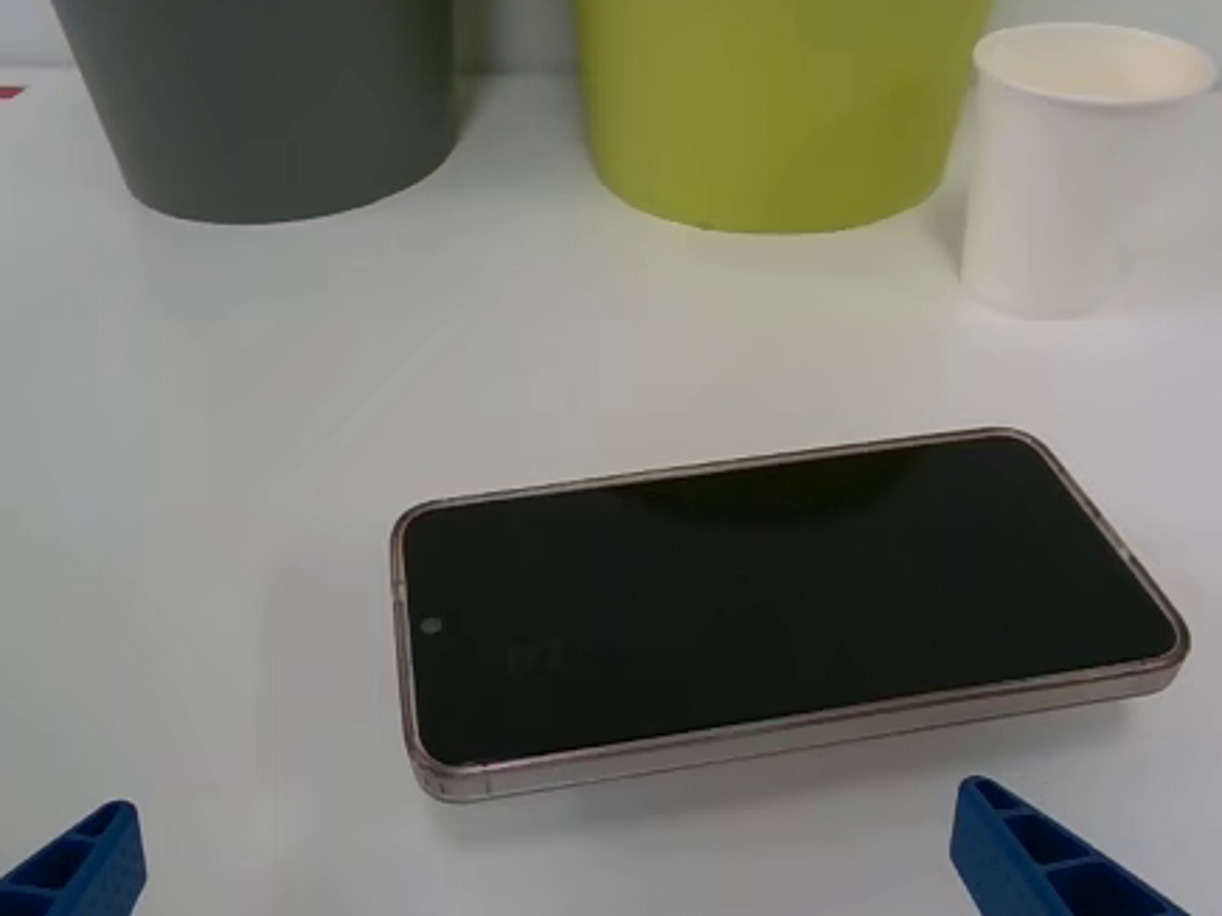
Between the smartphone at pixel 616,627 and the white paper cup at pixel 1060,141, the one more in the foreground is the smartphone.
Physically, the smartphone at pixel 616,627 is about 163 mm in length.
